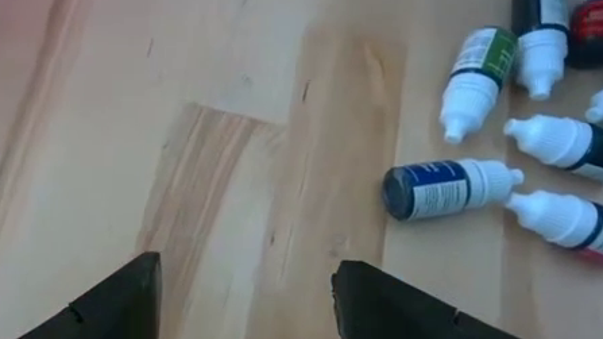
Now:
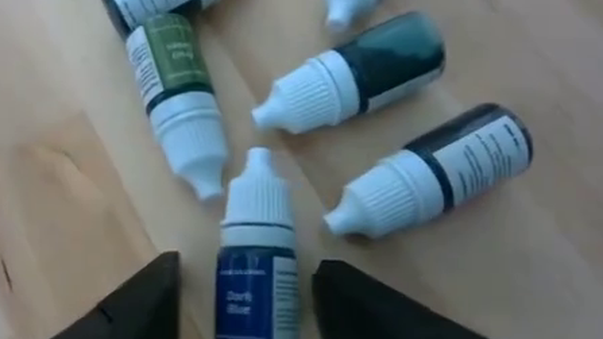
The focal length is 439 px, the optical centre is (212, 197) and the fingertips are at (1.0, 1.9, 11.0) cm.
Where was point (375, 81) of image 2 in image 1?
[597, 158]
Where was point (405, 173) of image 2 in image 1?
[580, 211]
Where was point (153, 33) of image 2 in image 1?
[499, 37]
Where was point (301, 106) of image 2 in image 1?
[541, 138]
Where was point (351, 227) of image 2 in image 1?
[518, 209]
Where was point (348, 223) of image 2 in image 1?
[520, 206]
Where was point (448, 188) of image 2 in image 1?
[593, 237]
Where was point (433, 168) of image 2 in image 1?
[598, 220]
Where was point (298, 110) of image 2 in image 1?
[537, 139]
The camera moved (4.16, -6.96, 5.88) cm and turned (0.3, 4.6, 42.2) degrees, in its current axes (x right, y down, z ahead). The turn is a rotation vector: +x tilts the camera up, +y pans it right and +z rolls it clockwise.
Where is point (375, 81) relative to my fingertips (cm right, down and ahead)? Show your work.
In image 1: (597, 158)
Lens distortion: small
With the camera's turn undone = (597, 158) rotated by (-0.3, -4.6, -42.2) degrees = (426, -60)
Parallax in y = -60 - 81 = -141 px
Pixels from centre = -60 - 197 = -257 px
Depth = (focal length * move down - pixels from centre * move ahead) / parallax = (439 * (-6.96) - (-257) * 5.88) / (-141) = (-3055.44 - (-1511.16)) / (-141) = -1544.28 / (-141) = 11.0 cm
Right of the camera = (x - centre x) * depth / focal length = (375 - 212) * 11.0 / 439 = 4.1 cm
Down from the camera = (y - centre y) * depth / focal length = (81 - 197) * 11.0 / 439 = -2.9 cm
Offset = (right, down, depth) - fingertips = (4.1, -2.9, 11.0) - (1.0, 1.9, 11.0) = (3.1, -4.8, 0.0) cm
Would closing now pinch that exact spot? no
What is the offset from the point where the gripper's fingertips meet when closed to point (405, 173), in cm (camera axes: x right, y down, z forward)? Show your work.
In image 1: (580, 211)
Lens distortion: small
With the camera's turn undone = (580, 211) rotated by (-0.3, -4.6, -42.2) degrees = (447, -12)
Parallax in y = -12 - 173 = -185 px
Pixels from centre = -12 - 197 = -209 px
Depth = (focal length * move down - pixels from centre * move ahead) / parallax = (439 * (-6.96) - (-209) * 5.88) / (-185) = (-3055.44 - (-1228.92)) / (-185) = -1826.52 / (-185) = 9.9 cm
Right of the camera = (x - centre x) * depth / focal length = (405 - 212) * 9.9 / 439 = 4.4 cm
Down from the camera = (y - centre y) * depth / focal length = (173 - 197) * 9.9 / 439 = -0.5 cm
Offset = (right, down, depth) - fingertips = (4.4, -0.5, 9.9) - (1.0, 1.9, 11.0) = (3.4, -2.4, -1.1) cm
Would closing now pinch that exact spot? no
